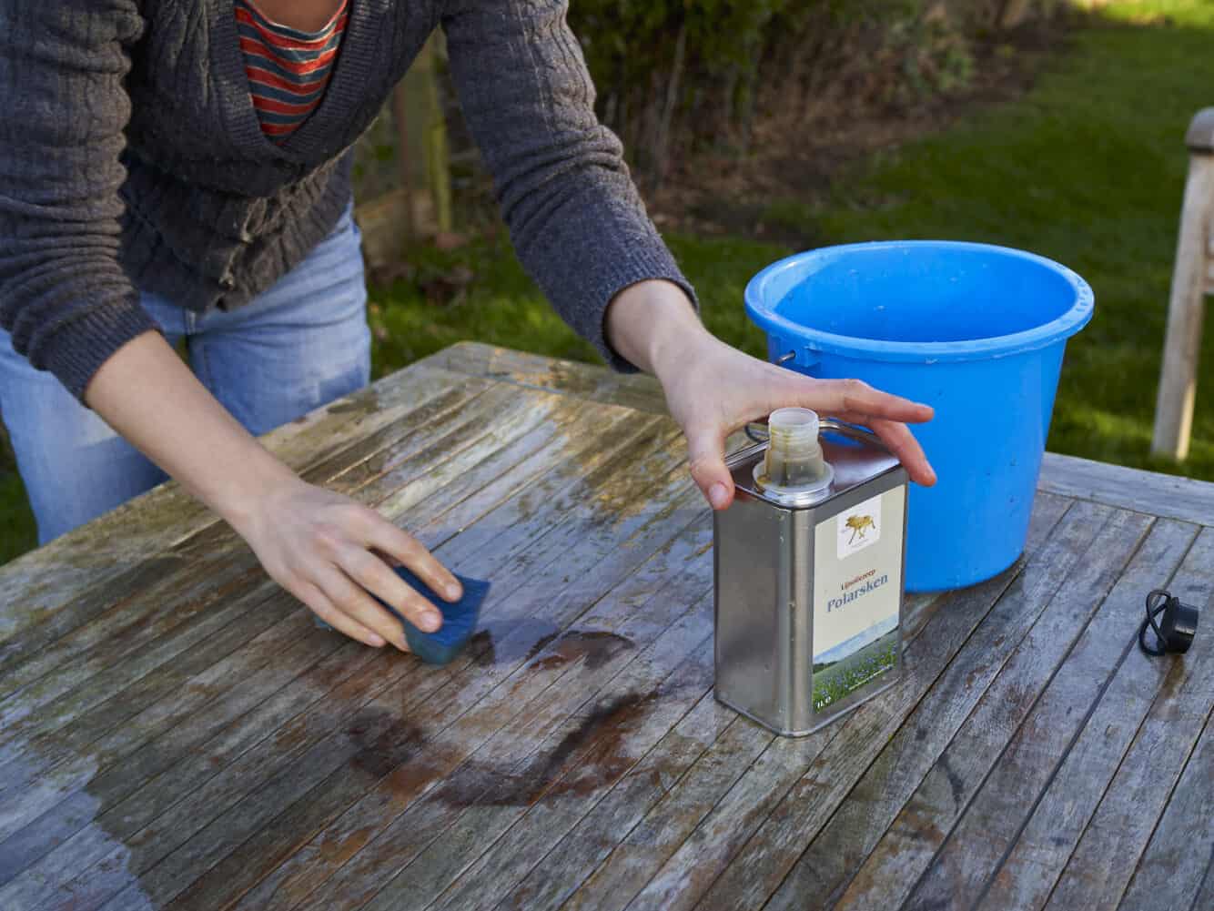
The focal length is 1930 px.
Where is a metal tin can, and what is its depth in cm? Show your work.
Position in the image: (810, 588)
Edge pixels: (781, 733), (846, 425)
Span in pixels = sqrt((846 - 781)^2 + (733 - 425)^2) = 315 px
Real span ≈ 22.7 cm
Depth = focal length * real span / span in pixels = 1930 * 22.7 / 315 = 139.1 cm
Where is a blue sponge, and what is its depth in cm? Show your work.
Position in the image: (450, 613)
Edge pixels: (318, 624), (480, 610)
Span in pixels = sqrt((480 - 318)^2 + (624 - 610)^2) = 163 px
Real span ≈ 12.6 cm
Depth = focal length * real span / span in pixels = 1930 * 12.6 / 163 = 149.2 cm
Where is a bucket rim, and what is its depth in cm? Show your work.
Position in the image: (919, 349)
Edge pixels: (747, 308), (1091, 315)
Span in pixels = sqrt((1091 - 747)^2 + (315 - 308)^2) = 344 px
Real span ≈ 26.4 cm
Depth = focal length * real span / span in pixels = 1930 * 26.4 / 344 = 148.1 cm
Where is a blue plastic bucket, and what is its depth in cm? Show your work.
Position in the image: (942, 365)
Edge pixels: (867, 243), (1027, 532)
Span in pixels = sqrt((1027 - 867)^2 + (532 - 243)^2) = 330 px
Real span ≈ 26.7 cm
Depth = focal length * real span / span in pixels = 1930 * 26.7 / 330 = 156.2 cm
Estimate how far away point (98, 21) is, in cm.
152.0
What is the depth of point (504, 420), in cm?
190.7
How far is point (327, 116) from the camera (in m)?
1.744
